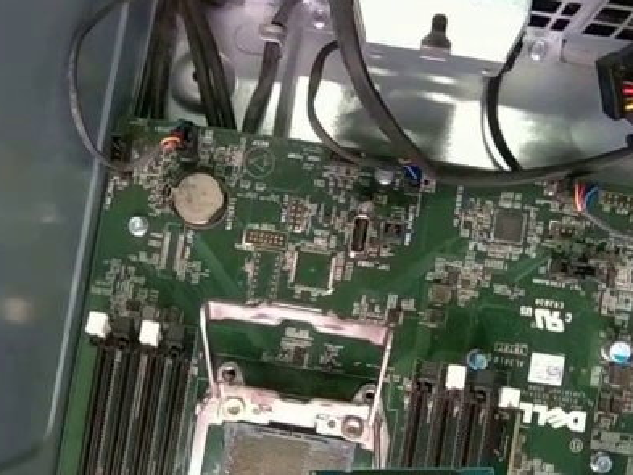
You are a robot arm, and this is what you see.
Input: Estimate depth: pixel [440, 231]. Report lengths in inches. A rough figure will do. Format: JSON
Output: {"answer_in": 10}
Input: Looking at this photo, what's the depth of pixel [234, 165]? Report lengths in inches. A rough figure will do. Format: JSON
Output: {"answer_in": 10}
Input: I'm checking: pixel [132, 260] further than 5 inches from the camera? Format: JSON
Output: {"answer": true}
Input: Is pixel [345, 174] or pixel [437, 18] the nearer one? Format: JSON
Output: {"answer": "pixel [437, 18]"}
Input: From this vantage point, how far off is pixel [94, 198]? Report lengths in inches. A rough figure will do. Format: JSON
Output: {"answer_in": 10}
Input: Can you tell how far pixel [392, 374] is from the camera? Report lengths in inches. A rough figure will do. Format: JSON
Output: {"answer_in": 10}
